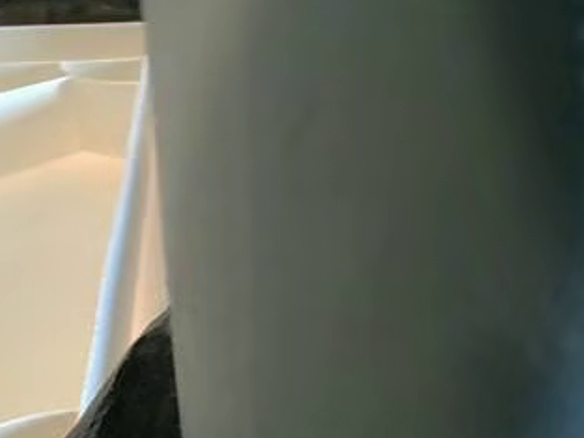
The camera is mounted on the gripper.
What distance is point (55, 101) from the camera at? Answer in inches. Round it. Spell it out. ten inches
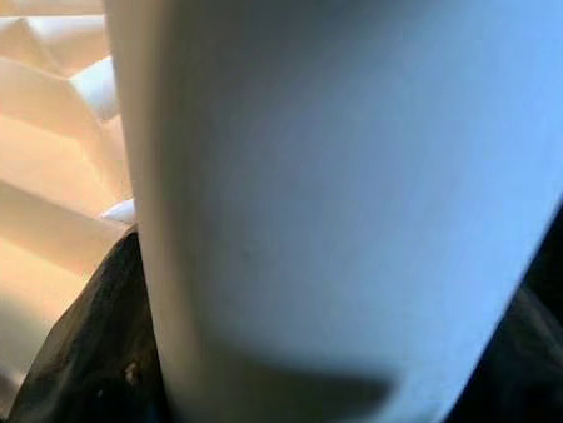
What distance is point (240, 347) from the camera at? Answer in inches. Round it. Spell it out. two inches
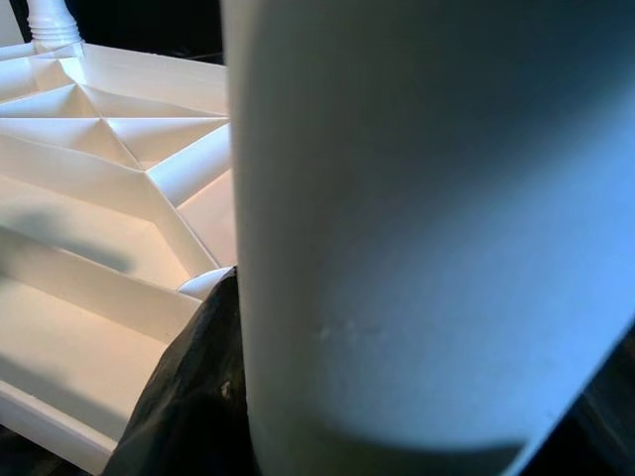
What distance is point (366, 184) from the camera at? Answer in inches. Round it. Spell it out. two inches
